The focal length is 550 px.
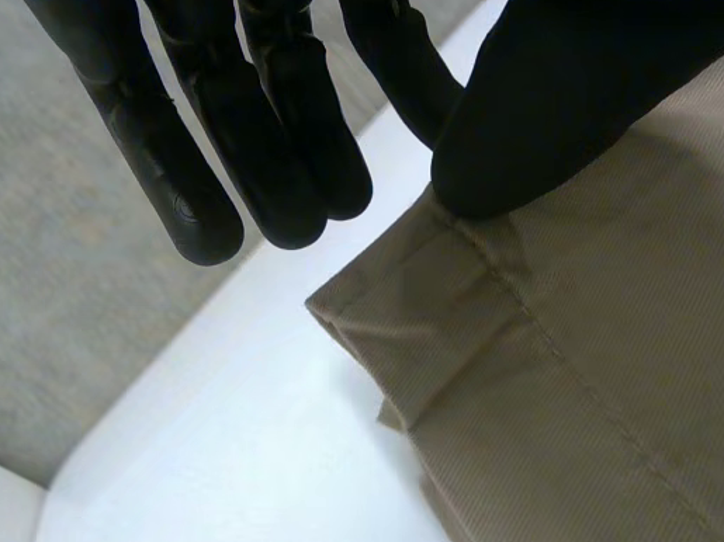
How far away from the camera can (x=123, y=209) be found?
57.5cm

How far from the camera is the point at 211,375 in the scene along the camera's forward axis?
1.578 feet

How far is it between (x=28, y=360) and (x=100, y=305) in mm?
93

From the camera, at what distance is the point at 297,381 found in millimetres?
374

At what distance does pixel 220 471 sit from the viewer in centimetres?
36.9

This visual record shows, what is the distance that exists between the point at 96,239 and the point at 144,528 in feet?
1.014

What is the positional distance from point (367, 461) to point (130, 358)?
1.415 feet

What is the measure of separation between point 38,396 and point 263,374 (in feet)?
1.106

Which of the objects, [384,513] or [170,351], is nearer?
[384,513]

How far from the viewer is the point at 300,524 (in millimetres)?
281

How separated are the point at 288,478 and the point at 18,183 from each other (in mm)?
423

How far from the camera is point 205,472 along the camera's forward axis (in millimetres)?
380

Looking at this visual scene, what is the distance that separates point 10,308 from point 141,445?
0.216 m

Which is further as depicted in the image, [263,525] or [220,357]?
[220,357]

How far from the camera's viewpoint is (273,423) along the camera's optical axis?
14.13 inches

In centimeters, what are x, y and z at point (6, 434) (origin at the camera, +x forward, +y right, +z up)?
(59.1, -38.5, -17.7)

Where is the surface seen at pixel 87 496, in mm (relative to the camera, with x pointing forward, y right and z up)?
(502, -250, -206)

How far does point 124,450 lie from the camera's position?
0.511m

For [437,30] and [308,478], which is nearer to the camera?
[308,478]

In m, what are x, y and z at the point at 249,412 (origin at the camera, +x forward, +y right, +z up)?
(0.390, -0.079, -0.099)

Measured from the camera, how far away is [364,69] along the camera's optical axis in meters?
0.627
